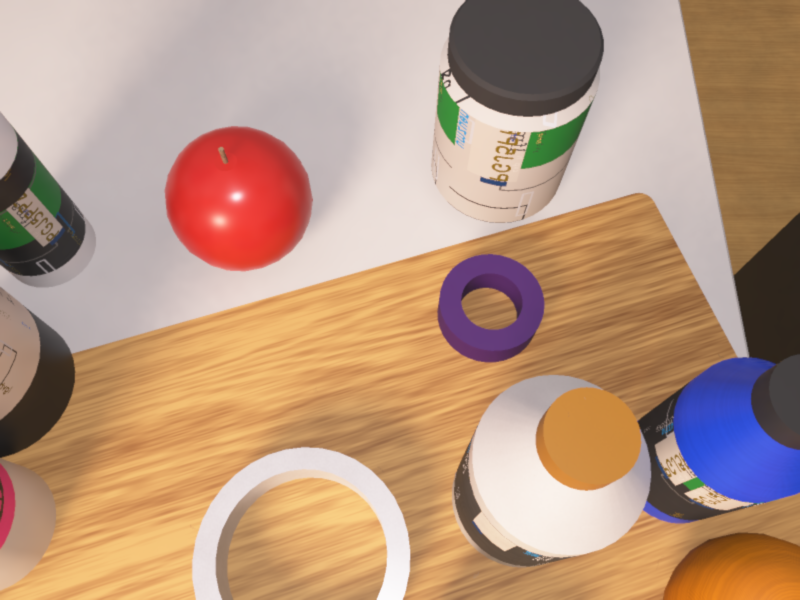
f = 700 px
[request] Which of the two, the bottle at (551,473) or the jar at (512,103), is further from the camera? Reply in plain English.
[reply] In terms of distance to the camera, between the bottle at (551,473) and the jar at (512,103) the larger belongs to the jar.
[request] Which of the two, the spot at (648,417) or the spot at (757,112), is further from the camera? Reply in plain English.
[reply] In terms of distance to the camera, between the spot at (648,417) and the spot at (757,112) the larger belongs to the spot at (757,112).
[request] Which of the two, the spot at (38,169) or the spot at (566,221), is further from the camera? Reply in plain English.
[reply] In terms of distance to the camera, between the spot at (38,169) and the spot at (566,221) the larger belongs to the spot at (566,221).
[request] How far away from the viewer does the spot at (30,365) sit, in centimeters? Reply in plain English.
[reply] The camera sees the spot at (30,365) at a depth of 32.1 centimeters.
